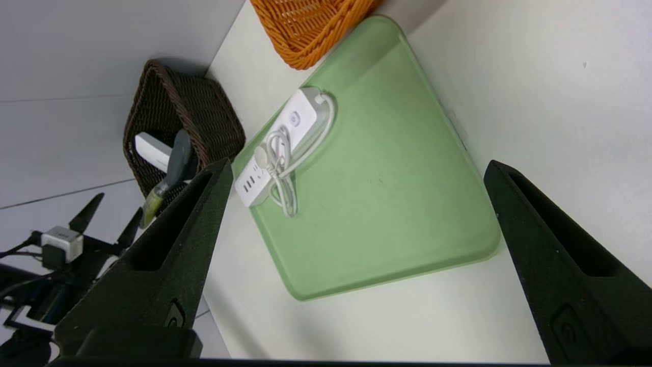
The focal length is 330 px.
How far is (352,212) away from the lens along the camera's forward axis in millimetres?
428

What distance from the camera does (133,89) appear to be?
543 millimetres

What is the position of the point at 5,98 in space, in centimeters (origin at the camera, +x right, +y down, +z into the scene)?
(-43.1, -11.6, 43.7)

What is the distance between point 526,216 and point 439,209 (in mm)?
261

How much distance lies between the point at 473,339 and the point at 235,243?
0.47 meters

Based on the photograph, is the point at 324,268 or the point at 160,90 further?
the point at 160,90

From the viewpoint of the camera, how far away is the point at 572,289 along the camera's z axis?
0.07 metres

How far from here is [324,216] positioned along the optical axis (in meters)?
0.46

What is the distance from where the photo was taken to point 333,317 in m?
0.51

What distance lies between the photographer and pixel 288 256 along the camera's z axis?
0.55m

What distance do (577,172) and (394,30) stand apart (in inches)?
8.10

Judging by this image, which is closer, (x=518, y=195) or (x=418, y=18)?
(x=518, y=195)

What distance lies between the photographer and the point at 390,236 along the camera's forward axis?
1.296 ft

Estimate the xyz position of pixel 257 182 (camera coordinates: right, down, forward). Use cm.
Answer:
(-10.9, -0.5, 50.5)

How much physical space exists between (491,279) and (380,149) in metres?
0.17

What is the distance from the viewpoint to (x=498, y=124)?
285mm

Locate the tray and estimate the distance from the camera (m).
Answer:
(398,203), 0.376 m

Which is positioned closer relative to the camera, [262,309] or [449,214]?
[449,214]
